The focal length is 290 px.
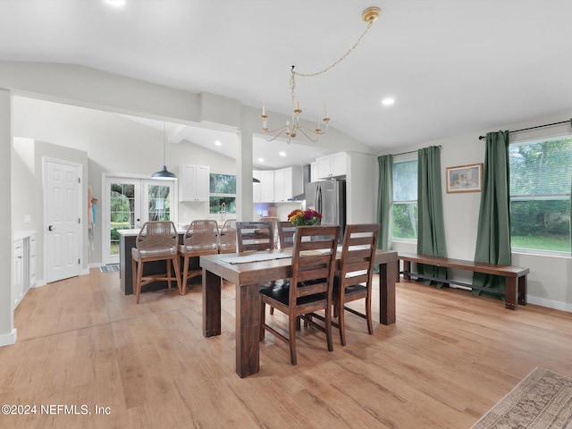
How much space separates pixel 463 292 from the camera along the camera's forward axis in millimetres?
4207

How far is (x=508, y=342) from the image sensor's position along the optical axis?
103 inches

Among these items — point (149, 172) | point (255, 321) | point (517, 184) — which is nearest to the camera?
point (255, 321)

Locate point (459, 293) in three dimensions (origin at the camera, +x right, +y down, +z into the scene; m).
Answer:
(2.49, 1.13, 4.17)

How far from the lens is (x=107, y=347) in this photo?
2.52 metres

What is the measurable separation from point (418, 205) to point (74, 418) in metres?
4.83

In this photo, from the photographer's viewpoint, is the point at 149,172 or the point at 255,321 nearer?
the point at 255,321

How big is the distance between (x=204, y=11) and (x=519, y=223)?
4449 millimetres

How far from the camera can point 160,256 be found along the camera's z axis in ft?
12.6

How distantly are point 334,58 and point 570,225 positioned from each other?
3.38 meters

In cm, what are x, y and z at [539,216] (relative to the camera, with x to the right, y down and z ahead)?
(325, 3, 374)

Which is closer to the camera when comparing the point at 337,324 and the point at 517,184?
the point at 337,324

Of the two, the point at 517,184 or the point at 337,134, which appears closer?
the point at 517,184

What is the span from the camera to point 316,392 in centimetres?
190

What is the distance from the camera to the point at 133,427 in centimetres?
159

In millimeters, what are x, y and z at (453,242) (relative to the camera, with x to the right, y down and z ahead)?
(2584, 434, 4492)

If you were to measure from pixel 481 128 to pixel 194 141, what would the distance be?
5.85 m

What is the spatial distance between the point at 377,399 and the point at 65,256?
5484 millimetres

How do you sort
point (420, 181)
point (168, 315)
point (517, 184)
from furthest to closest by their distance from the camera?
point (420, 181)
point (517, 184)
point (168, 315)

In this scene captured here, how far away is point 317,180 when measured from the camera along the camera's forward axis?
20.2 feet

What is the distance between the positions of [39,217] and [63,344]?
3.01 m

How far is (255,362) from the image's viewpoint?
212 centimetres

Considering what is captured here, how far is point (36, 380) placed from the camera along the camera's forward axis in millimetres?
2035
